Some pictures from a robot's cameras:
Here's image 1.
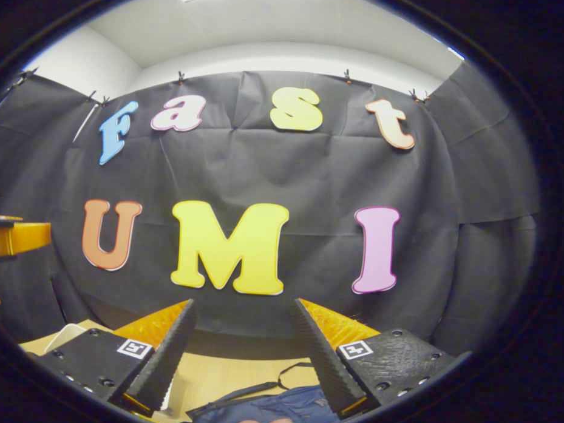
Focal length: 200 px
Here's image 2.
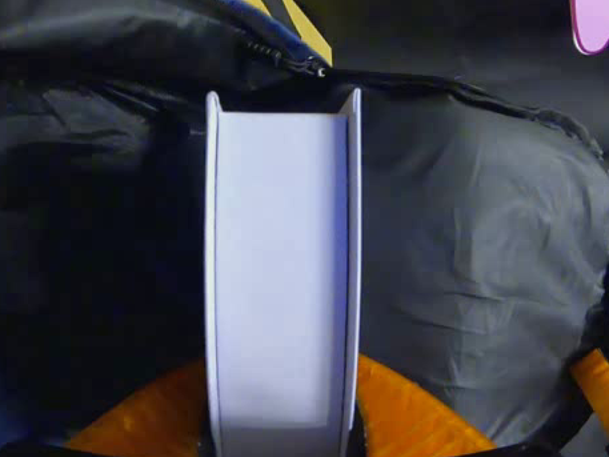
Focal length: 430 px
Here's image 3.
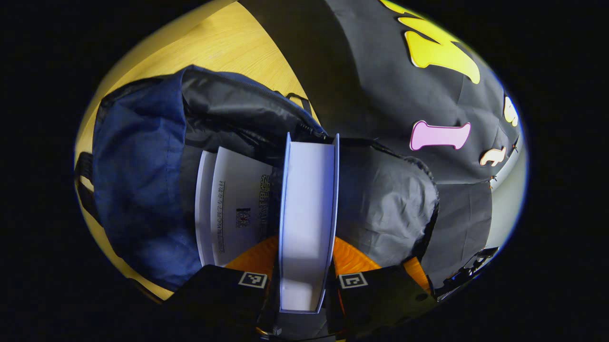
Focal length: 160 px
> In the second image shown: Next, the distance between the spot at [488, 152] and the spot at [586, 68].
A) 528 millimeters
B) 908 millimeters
A)
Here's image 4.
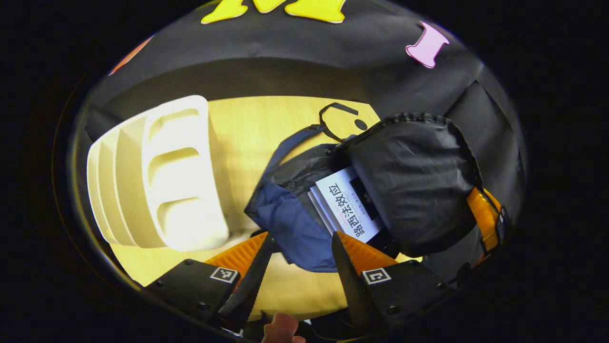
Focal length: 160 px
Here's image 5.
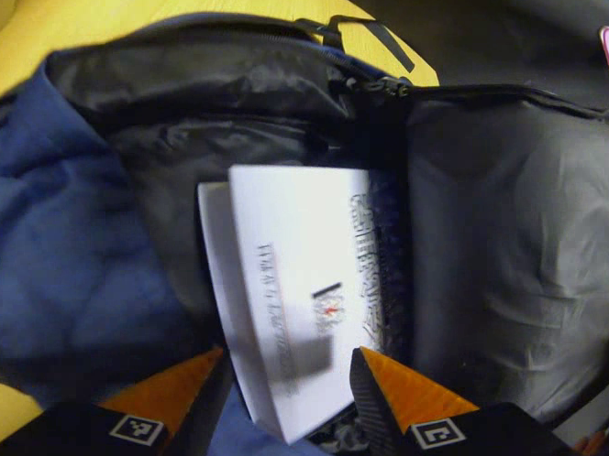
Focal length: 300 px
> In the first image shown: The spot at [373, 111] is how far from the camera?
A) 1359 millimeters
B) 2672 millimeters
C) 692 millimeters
C)
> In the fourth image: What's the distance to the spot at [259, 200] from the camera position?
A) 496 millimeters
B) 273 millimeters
B)
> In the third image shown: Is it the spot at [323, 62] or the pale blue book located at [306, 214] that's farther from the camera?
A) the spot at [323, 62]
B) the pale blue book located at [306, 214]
A)
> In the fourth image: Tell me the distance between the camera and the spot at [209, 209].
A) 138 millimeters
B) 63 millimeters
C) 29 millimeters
A)
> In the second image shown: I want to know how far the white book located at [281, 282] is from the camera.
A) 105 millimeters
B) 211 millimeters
A)
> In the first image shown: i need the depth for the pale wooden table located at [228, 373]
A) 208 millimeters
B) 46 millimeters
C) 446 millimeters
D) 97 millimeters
C)
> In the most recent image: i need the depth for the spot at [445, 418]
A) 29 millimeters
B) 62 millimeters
B)
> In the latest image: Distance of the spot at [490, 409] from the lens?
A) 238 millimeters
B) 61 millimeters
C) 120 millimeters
B)
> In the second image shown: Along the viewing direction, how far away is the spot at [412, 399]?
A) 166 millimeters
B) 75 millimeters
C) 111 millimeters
C)
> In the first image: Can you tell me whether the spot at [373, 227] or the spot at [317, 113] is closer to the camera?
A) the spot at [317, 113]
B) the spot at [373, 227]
B)
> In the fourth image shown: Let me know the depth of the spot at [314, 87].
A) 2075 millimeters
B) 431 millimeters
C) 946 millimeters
B)
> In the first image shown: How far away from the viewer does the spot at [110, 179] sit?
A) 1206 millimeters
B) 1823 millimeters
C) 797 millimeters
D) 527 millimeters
D)
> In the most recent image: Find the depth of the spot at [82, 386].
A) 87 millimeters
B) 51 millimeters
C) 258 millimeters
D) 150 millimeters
A)
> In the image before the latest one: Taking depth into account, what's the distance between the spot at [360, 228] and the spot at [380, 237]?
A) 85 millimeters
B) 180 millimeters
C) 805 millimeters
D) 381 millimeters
A)
